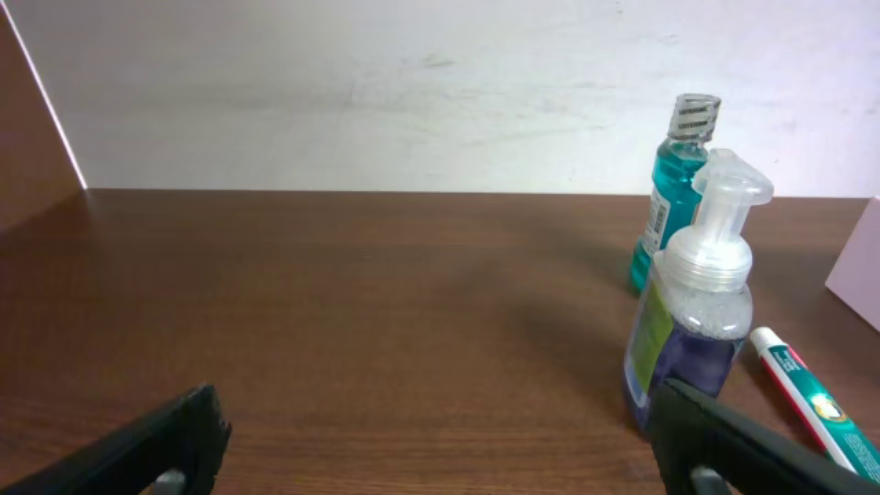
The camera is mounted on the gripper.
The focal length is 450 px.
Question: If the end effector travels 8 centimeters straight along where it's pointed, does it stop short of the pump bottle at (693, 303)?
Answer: yes

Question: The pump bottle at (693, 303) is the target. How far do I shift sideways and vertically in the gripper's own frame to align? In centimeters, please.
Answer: right 13.4, down 5.7

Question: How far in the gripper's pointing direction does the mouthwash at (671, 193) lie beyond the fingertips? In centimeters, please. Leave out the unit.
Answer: 27.3

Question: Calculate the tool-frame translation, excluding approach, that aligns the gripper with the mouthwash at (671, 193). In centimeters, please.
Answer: right 18.7, down 4.6

